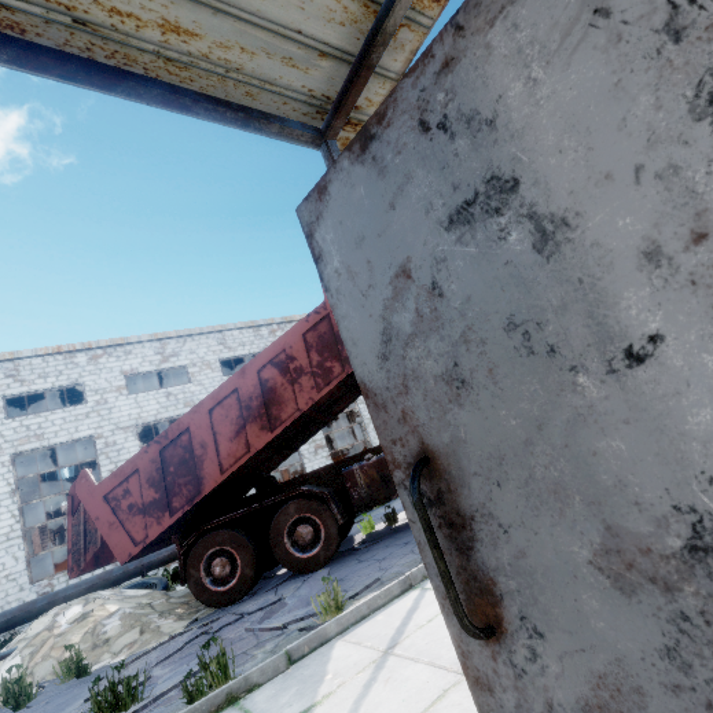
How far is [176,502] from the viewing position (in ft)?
27.4

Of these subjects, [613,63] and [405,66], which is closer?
[613,63]

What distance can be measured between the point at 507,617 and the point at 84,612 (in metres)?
10.3

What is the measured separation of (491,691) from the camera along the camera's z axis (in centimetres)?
107

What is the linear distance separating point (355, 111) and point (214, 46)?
677 millimetres

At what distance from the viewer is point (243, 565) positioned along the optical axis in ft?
26.7

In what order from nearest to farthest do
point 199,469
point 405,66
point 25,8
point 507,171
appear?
point 507,171 < point 25,8 < point 405,66 < point 199,469

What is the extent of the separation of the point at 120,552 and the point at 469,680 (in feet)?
28.9

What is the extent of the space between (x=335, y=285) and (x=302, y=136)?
115cm

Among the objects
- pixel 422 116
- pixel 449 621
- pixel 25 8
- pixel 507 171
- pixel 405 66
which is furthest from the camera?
pixel 405 66

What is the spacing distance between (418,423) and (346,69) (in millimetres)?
1640

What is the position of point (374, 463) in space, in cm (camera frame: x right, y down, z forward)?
(34, 191, 801)

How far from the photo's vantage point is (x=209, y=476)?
8338mm

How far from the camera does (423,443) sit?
1.15 metres

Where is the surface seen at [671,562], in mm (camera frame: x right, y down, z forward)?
(553, 360, 753)

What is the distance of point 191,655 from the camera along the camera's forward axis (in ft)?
19.6

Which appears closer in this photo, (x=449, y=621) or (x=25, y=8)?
(x=449, y=621)

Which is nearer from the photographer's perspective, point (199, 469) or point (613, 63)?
point (613, 63)

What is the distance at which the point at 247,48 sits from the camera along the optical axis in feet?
5.74

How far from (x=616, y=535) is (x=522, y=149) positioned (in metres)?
0.78

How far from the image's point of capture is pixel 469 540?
3.52ft

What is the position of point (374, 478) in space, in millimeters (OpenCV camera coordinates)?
(342, 2163, 7954)

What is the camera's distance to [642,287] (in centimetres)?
73
